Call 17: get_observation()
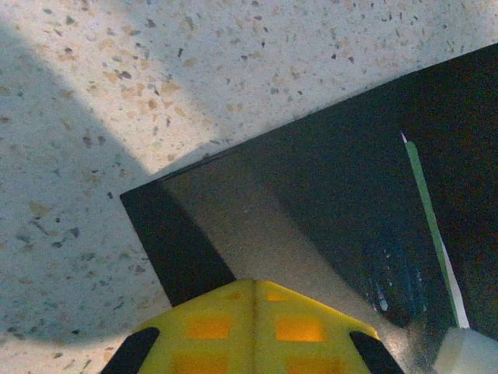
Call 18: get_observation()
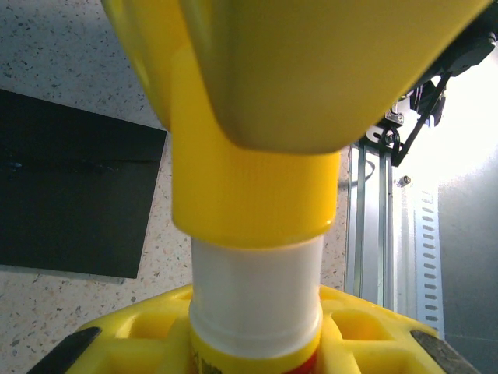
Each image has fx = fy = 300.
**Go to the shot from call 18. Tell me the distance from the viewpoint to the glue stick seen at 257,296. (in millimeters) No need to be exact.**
about 48 millimetres

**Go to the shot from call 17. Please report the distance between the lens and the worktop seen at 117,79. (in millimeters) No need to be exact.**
about 78 millimetres

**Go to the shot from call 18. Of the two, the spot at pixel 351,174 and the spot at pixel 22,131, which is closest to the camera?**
the spot at pixel 22,131

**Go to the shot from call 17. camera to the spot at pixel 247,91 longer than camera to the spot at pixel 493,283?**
no

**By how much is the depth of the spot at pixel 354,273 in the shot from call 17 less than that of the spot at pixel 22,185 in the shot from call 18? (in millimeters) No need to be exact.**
104 millimetres

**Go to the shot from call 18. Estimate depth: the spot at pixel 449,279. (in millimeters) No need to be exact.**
about 346 millimetres

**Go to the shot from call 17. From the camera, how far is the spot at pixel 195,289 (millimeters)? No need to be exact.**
about 88 millimetres

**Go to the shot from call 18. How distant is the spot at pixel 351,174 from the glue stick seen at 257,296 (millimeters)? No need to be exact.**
about 305 millimetres

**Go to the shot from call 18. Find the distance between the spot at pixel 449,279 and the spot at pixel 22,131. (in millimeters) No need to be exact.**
about 445 millimetres

